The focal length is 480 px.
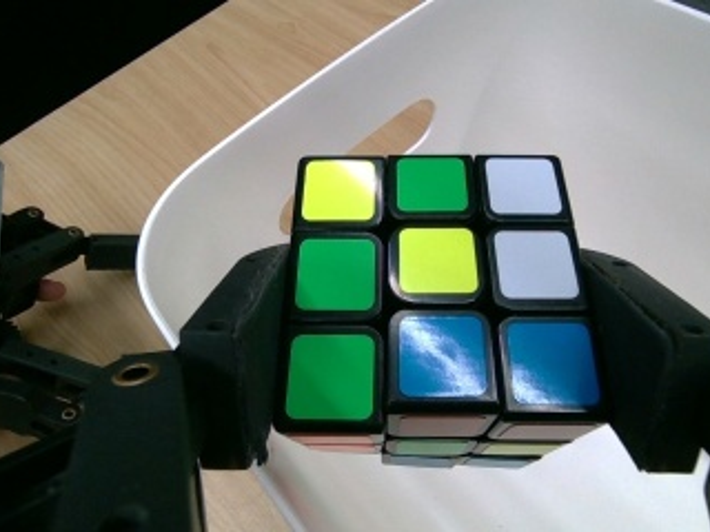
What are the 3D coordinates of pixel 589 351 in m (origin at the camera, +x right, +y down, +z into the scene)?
(0.041, 0.015, 0.082)

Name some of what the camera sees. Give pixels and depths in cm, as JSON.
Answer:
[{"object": "white plastic bin", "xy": [700, 142], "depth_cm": 16.5}]

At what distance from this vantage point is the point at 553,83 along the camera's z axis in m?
0.19

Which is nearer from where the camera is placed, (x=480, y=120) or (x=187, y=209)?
(x=187, y=209)

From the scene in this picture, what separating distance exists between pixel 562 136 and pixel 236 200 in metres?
0.14

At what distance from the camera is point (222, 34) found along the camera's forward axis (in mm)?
415

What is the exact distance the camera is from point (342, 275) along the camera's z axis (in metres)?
0.09

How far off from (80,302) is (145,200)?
0.08 m

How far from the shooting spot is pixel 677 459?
0.225 feet

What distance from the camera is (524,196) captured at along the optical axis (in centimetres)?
9.7

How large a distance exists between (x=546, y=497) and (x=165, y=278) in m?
0.19

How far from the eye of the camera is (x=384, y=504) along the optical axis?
221mm

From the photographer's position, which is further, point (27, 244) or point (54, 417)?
point (27, 244)

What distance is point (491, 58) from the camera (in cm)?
19.6

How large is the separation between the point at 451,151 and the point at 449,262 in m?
0.15

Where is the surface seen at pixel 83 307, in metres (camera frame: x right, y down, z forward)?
(-0.165, 0.025, 0.307)

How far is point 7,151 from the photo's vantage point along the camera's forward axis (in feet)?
1.26
